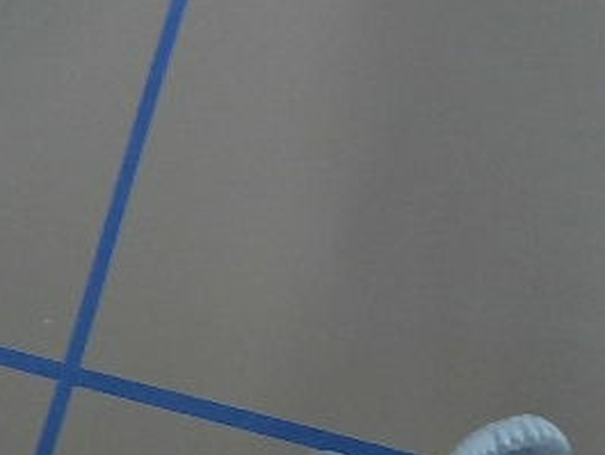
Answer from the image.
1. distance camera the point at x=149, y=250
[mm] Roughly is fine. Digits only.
597
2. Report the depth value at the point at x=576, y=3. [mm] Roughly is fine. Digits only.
568
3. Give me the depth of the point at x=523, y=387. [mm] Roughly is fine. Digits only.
520
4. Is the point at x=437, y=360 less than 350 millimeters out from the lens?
No.
